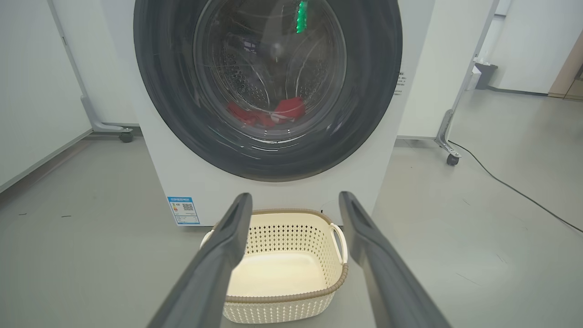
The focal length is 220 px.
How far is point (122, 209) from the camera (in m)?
0.696
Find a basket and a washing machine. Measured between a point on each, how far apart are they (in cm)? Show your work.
Basket: pixel (288, 276), depth ≈ 53.5 cm
Washing machine: pixel (270, 80), depth ≈ 50.4 cm
Offset across the image ≈ 46.2 cm
Depth offset = 53.5 − 50.4 = 3.1 cm
Total distance = √(offset across the image² + depth offset²) = √(46.2² + 3.1²) = 46.3 cm
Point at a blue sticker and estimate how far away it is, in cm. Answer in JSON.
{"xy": [181, 203], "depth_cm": 57.3}
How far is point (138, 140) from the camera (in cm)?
109.1
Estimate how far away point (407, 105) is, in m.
1.032
